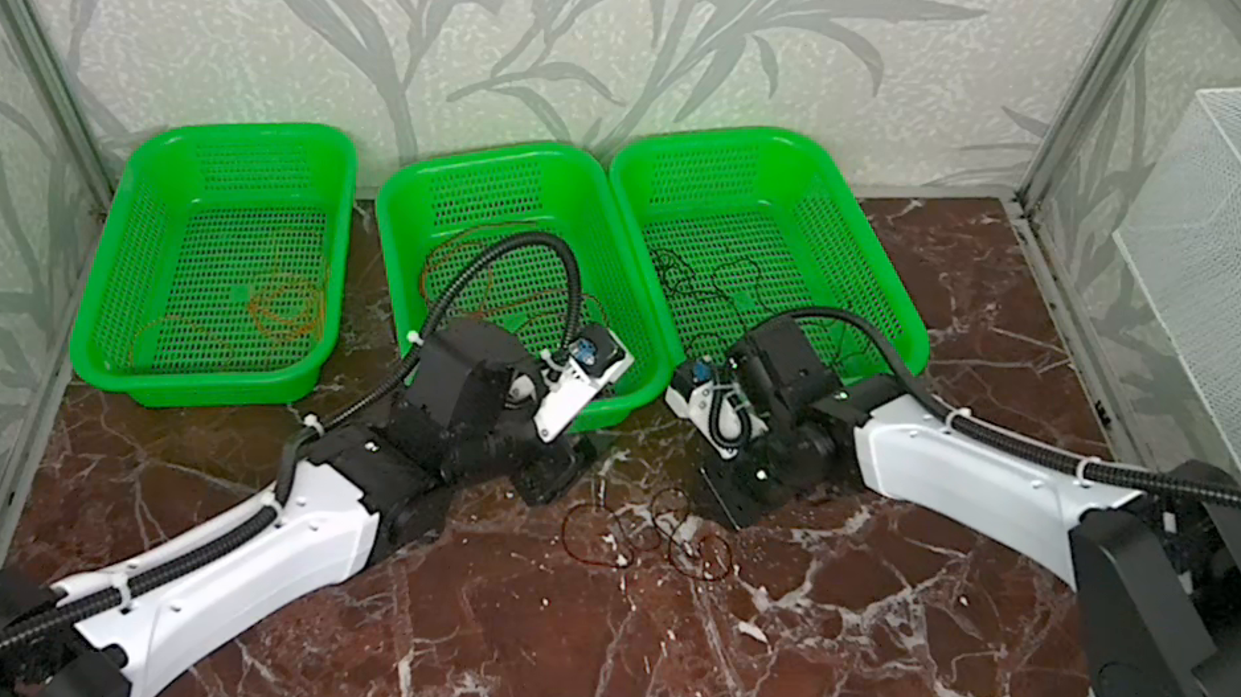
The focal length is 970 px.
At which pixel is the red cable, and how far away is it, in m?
(425, 273), 1.159 m
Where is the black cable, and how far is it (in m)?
(695, 275), 1.142 m
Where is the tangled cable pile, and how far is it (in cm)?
(646, 534), 95.0 cm
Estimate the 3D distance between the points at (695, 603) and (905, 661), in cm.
19.0
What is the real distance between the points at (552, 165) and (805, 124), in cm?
32.3
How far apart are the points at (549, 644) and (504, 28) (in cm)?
65.4
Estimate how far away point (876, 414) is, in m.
0.654
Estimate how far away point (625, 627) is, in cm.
88.9
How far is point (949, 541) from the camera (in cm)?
94.4
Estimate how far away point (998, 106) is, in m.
1.192
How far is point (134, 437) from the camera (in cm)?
101.4
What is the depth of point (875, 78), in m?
1.163
